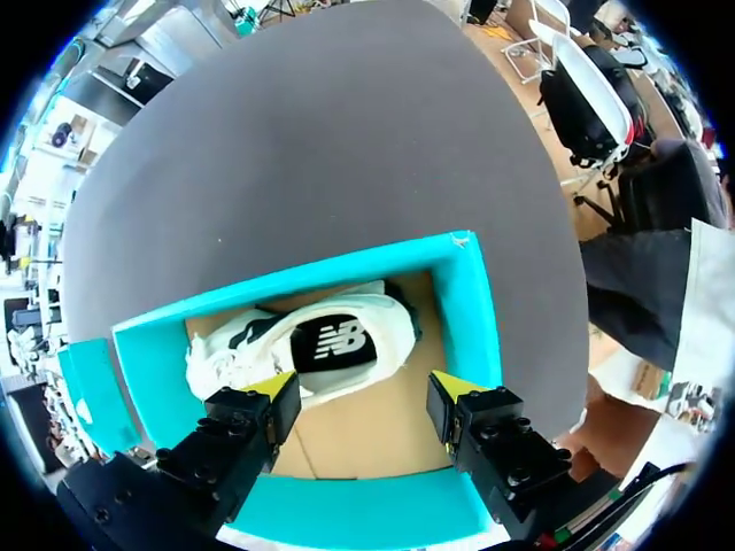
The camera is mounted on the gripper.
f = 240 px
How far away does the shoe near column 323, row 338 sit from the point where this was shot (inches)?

9.0 inches.

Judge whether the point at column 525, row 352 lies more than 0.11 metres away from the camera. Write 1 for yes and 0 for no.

1

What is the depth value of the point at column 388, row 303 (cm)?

19.0 centimetres.

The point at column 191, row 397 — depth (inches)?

10.2 inches.

